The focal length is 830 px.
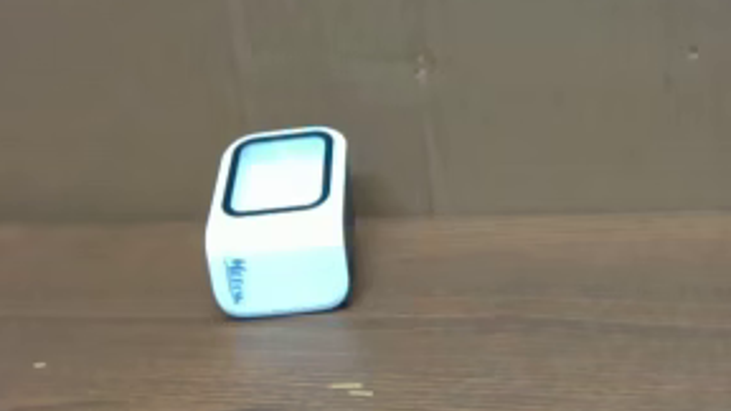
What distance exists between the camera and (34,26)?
0.720 metres

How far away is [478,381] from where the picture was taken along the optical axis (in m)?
0.442

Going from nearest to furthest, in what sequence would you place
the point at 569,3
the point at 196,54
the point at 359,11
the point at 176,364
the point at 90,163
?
the point at 176,364 < the point at 569,3 < the point at 359,11 < the point at 196,54 < the point at 90,163

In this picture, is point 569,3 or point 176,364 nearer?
point 176,364

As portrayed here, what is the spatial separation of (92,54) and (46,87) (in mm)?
61

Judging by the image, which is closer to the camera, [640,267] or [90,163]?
[640,267]

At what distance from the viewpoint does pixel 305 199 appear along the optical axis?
1.790 ft

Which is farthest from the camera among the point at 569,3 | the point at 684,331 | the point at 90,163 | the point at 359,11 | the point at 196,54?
the point at 90,163

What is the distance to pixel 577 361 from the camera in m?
0.446

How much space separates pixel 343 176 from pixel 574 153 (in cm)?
18.2

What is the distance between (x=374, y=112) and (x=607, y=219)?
0.197 meters

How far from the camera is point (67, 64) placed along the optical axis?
0.725 meters

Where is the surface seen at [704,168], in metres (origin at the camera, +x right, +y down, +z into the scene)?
(0.247, -0.027, 0.588)

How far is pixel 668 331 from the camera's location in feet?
1.508

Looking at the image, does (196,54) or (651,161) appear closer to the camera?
(651,161)

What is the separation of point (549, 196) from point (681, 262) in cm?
12.9

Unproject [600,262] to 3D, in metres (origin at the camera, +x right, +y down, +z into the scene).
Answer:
(0.159, 0.039, 0.547)

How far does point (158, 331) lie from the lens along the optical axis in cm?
54.8

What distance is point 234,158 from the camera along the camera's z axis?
23.37 inches

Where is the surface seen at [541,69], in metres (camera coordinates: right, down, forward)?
(0.129, -0.098, 0.598)

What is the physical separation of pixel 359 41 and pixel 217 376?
11.12 inches

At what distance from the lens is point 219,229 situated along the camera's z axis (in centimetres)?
53.8
